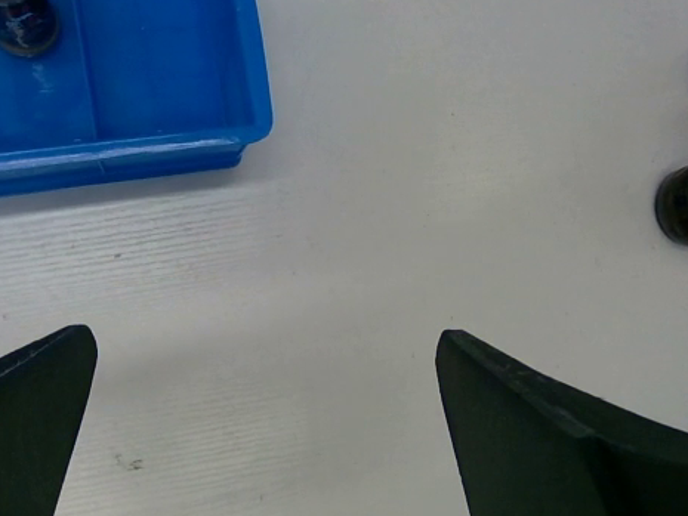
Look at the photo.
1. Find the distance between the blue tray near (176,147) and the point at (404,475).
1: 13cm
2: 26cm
2
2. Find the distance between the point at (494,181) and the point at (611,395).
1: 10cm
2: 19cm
2
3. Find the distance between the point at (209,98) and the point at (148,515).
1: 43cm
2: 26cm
2
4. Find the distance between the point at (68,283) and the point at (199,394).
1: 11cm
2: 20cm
1
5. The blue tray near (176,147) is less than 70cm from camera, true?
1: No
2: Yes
2
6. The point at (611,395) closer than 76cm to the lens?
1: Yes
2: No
1
